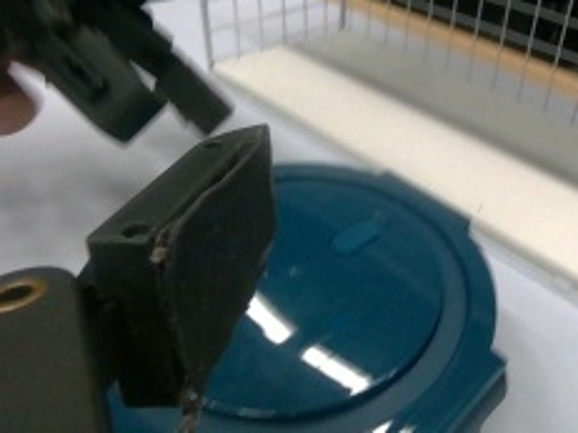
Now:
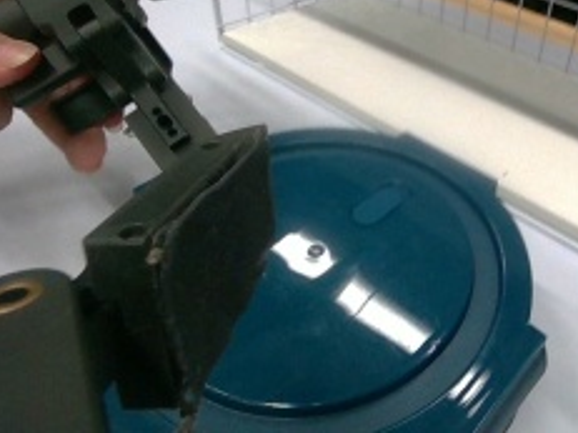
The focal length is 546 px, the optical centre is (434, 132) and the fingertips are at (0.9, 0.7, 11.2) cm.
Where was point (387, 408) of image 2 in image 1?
[351, 420]
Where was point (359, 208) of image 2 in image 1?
[337, 238]
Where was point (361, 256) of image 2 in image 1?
[336, 282]
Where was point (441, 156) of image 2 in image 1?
[417, 190]
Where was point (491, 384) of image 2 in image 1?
[452, 403]
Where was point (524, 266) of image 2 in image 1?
[490, 295]
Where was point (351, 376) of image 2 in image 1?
[320, 389]
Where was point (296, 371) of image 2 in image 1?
[270, 382]
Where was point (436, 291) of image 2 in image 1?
[406, 315]
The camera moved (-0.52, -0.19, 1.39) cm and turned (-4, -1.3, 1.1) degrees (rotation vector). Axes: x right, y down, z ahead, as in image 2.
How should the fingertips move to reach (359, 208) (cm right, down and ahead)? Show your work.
Match in image 1: (337, 238)
Lens distortion: small
Corrected for the turn = (337, 238) rotated by (4, 1.3, -1.1) degrees = (352, 200)
Disparity in y = 200 - 208 = -8 px, too small to triangulate
Depth: about 20.6 cm
Right of the camera = (x - centre x) * depth / focal length = (359 - 434) * 20.6 / 546 = -2.8 cm
Down from the camera = (y - centre y) * depth / focal length = (208 - 132) * 20.6 / 546 = 2.9 cm
From the fingertips = (right, down, depth) - fingertips = (-2.8, 2.9, 20.6) - (0.9, 0.7, 11.2) = (-3.7, 2.2, 9.4) cm
Between the fingers? no
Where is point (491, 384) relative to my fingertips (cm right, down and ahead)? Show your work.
Match in image 1: (452, 403)
Lens distortion: small
Corrected for the turn = (452, 403) rotated by (4, 1.3, -1.1) degrees = (468, 357)
Disparity in y = 357 - 384 = -27 px
Pixels from centre = 357 - 132 = 225 px
Depth = (focal length * move down - pixels from centre * move ahead) / disparity = (546 * (-0.19) - 225 * 1.39) / (-27) = (-103.74 - 312.75) / (-27) = -416.49 / (-27) = 15.4 cm
Right of the camera = (x - centre x) * depth / focal length = (491 - 434) * 15.4 / 546 = 1.6 cm
Down from the camera = (y - centre y) * depth / focal length = (384 - 132) * 15.4 / 546 = 7.1 cm
From the fingertips = (right, down, depth) - fingertips = (1.6, 7.1, 15.4) - (0.9, 0.7, 11.2) = (0.7, 6.4, 4.2) cm
Between the fingers? no
